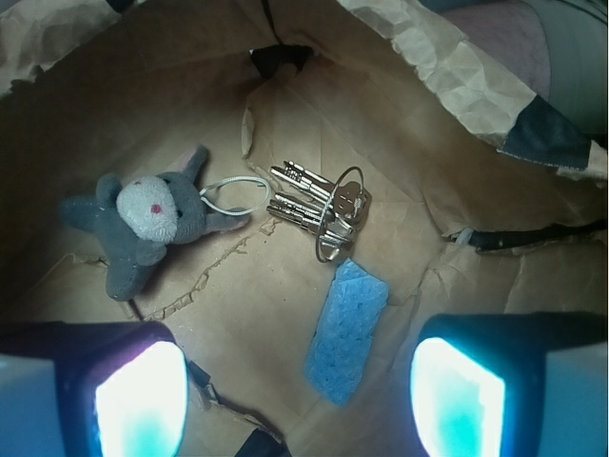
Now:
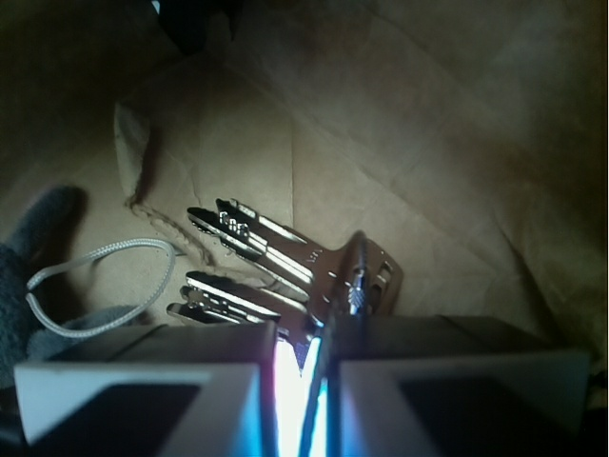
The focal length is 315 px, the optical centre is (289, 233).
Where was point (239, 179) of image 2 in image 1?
[294, 149]
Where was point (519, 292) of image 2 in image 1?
[422, 210]
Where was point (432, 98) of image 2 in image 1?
[390, 119]
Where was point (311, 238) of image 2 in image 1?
[330, 181]
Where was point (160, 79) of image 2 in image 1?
[253, 92]
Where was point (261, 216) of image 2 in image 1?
[306, 170]
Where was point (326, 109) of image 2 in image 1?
[339, 117]
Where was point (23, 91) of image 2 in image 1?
[174, 89]
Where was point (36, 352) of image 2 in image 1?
[211, 223]
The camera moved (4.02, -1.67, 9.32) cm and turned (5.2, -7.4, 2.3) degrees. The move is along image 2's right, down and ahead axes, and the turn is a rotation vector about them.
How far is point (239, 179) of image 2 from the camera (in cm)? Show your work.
Same point in image 1: (294, 149)
Lens distortion: small
With the camera's turn undone = (294, 149) rotated by (-5.2, 7.4, -2.3) degrees = (332, 177)
Parallax in x = 332 - 239 = 93 px
Pixels from centre = 332 - 289 = 43 px
Depth = (focal length * move right - pixels from centre * move ahead) / parallax = (315 * 4.02 - 43 * 9.32) / 93 = (1266.3 - 400.76) / 93 = 865.54 / 93 = 9.3 cm
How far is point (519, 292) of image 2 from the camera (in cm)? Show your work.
Same point in image 1: (422, 210)
Lens distortion: too large to triangulate
Depth ≈ 8.0 cm
